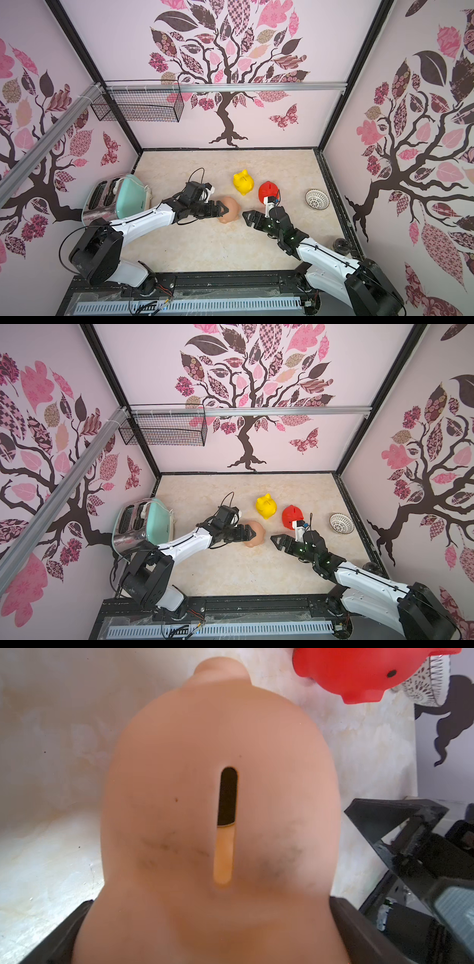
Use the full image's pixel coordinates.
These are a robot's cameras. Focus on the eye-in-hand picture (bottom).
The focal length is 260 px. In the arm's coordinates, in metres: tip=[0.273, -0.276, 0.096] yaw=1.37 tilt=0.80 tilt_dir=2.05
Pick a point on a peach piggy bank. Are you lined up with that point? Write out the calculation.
Peach piggy bank: at (216, 742)
Spot straight below the gripper: (209, 916)
Offset right in the image ≈ -0.012 m, after correcting for the viewing angle (in raw pixels, the point is right of the landing spot)
Offset up in the image ≈ 0.059 m
Image right, in the arm's axes = (cos(yaw), sin(yaw)) = (cos(1.37), sin(1.37)) = (0.199, 0.980)
Image up, in the arm's axes = (-sin(yaw), cos(yaw)) = (-0.980, 0.199)
Move = offset right × image right + offset up × image up = -0.012 × (0.199, 0.980) + 0.059 × (-0.980, 0.199) = (-0.060, 0.000) m
New position = tip + move = (0.273, -0.276) + (-0.060, 0.000) = (0.213, -0.276) m
Length of the move = √((-0.060)² + 0.000²) = 0.060 m
Lined up (within 0.02 m)? 0.060 ≥ 0.02, so no
